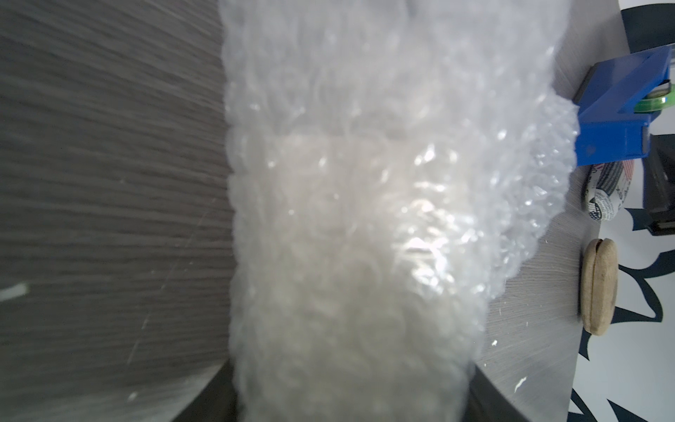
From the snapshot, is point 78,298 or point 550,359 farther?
point 550,359

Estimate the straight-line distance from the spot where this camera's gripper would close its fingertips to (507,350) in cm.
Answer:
25.6

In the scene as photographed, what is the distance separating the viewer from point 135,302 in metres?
0.078

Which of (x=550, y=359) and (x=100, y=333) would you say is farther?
(x=550, y=359)

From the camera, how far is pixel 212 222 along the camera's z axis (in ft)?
0.286

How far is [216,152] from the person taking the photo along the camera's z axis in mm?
85

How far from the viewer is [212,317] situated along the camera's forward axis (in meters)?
0.092

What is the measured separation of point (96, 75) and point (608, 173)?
1.816 ft

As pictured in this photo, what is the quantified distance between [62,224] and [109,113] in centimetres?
3.2

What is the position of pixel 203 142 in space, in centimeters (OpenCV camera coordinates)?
(-4.8, -2.0, 8.3)

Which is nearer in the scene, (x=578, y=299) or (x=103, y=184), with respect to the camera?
(x=103, y=184)

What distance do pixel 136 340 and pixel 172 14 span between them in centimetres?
10.1

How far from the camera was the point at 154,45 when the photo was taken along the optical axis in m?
0.073

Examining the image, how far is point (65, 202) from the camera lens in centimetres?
6.7

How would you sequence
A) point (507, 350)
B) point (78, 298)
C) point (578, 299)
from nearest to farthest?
point (78, 298), point (507, 350), point (578, 299)

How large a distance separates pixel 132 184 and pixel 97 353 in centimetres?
5.1

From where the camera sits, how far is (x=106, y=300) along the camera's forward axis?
7.4 centimetres

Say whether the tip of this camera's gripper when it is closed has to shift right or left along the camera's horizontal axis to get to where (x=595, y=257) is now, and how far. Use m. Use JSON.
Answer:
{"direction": "right", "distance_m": 0.412}

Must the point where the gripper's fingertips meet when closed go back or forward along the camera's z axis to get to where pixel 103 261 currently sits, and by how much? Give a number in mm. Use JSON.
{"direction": "back", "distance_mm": 23}

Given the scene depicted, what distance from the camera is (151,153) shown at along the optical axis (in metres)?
0.076

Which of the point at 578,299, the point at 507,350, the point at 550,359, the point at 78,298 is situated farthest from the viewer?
the point at 578,299

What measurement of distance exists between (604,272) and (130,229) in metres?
0.580

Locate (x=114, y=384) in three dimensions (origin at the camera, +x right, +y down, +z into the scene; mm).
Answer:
(-75, 55, 77)

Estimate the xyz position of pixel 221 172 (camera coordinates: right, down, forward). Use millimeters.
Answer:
(-44, -11, 86)

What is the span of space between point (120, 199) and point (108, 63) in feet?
0.122

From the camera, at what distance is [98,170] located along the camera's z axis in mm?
70

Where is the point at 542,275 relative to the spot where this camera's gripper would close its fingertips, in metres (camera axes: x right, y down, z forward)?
(0.251, 0.032, 0.199)
